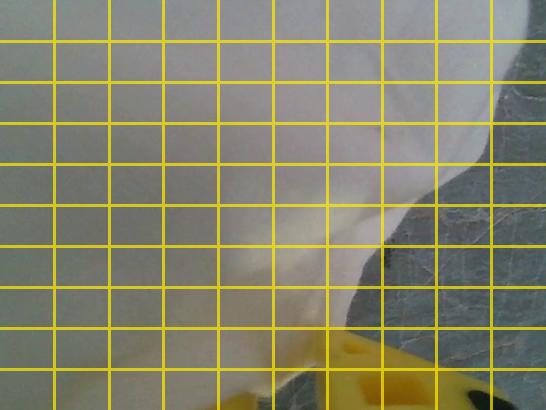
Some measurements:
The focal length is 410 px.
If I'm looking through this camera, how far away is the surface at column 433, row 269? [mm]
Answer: roughly 110 mm
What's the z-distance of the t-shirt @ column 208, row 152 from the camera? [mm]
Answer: roughly 72 mm
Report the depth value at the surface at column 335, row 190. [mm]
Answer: roughly 84 mm
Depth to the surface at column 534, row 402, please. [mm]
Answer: roughly 151 mm
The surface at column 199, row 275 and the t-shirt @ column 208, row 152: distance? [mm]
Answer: roughly 22 mm
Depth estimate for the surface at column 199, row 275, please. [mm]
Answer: roughly 74 mm
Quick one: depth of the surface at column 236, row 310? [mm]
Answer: roughly 79 mm
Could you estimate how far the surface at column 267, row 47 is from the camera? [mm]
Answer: roughly 72 mm
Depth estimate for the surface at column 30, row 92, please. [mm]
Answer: roughly 62 mm
